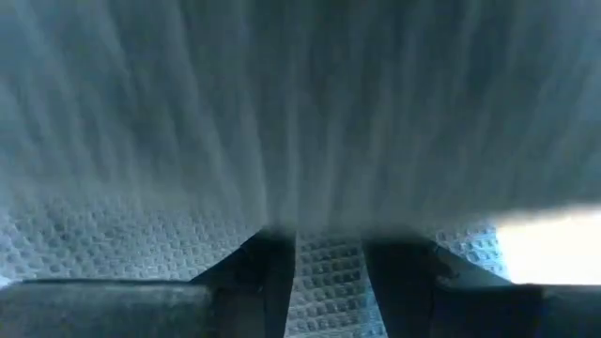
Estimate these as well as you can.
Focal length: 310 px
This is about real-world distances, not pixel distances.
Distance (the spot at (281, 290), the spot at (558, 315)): 5.3 centimetres
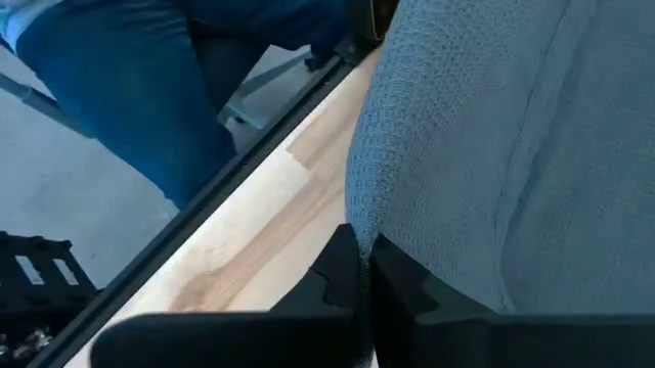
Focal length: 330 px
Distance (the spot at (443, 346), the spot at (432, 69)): 10.3 centimetres
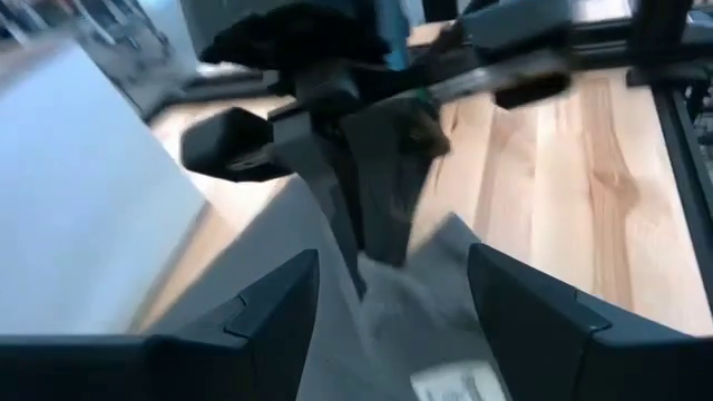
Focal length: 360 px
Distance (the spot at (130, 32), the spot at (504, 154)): 456.0 centimetres
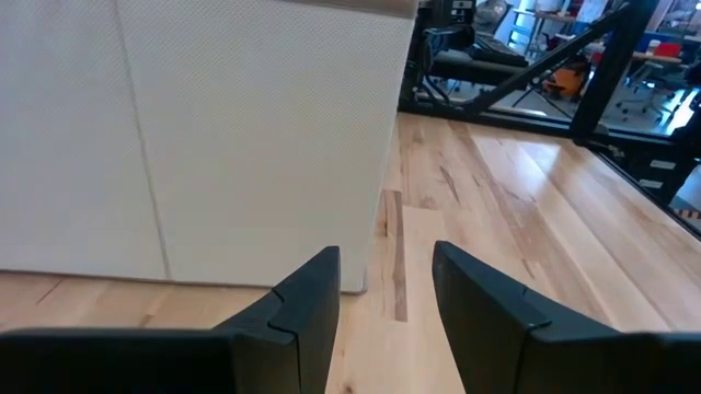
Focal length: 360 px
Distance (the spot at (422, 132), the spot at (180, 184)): 43.7 centimetres
